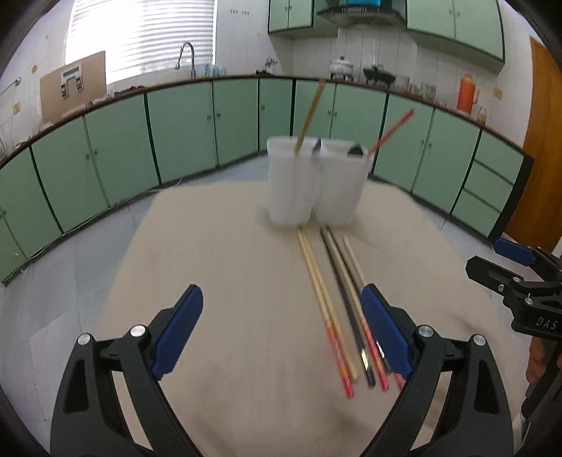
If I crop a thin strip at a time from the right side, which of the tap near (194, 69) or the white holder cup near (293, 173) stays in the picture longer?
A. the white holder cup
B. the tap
B
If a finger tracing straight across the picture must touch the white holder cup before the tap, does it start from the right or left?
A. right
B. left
A
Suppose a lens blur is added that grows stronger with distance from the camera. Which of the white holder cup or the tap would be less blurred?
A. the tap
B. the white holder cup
B
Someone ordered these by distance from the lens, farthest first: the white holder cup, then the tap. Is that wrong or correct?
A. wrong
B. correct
A
